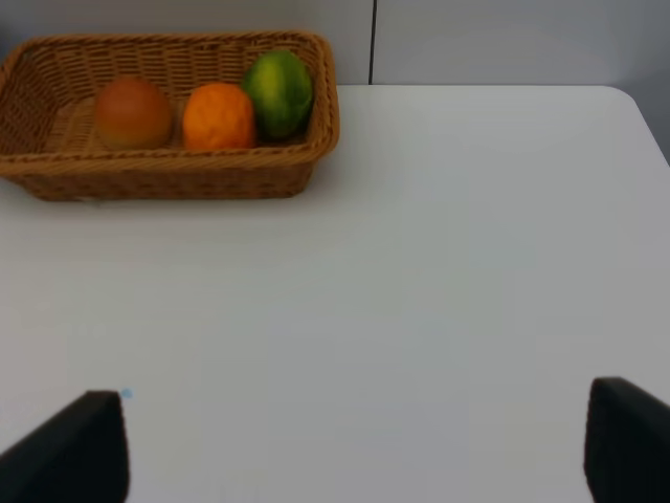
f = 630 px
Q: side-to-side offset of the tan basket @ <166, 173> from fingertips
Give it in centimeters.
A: 13.3 cm left, more or less.
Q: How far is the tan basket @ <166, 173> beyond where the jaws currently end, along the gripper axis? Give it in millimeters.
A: Estimated 381 mm.
